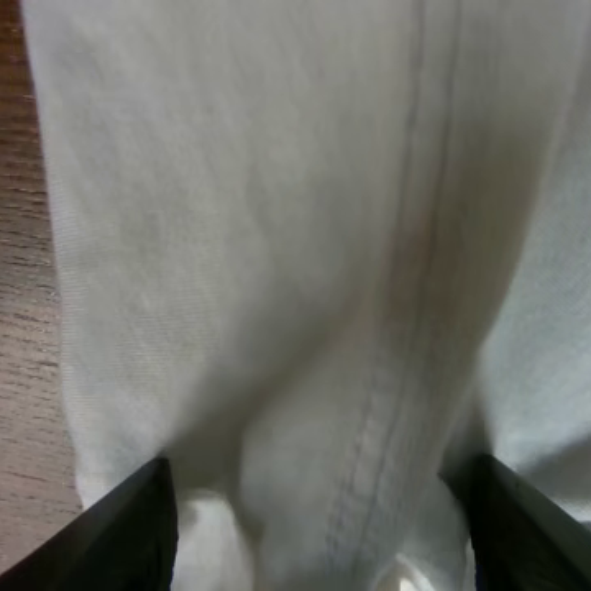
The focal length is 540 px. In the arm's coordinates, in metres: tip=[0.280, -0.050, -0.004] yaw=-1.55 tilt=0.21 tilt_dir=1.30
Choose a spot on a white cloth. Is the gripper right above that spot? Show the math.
White cloth: pixel (322, 156)
Where the gripper would land: (328, 462)
Error right in the picture: about -0.002 m
Error up in the picture: about 0.056 m
Picture right, in the arm's axes = (cos(yaw), sin(yaw)) = (cos(-1.55), sin(-1.55)) = (0.021, -1.000)
Picture up, in the arm's axes = (-sin(yaw), cos(yaw)) = (1.000, 0.021)
Move = error right * picture right + error up * picture up = -0.002 * (0.021, -1.000) + 0.056 * (1.000, 0.021) = (0.056, 0.003) m
Target = tip + move = (0.280, -0.050) + (0.056, 0.003) = (0.336, -0.047) m
Distance to move = sqrt(0.056^2 + 0.003^2) = 0.056 m
Lined up (within 0.02 m)? 0.056 >= 0.02, so no
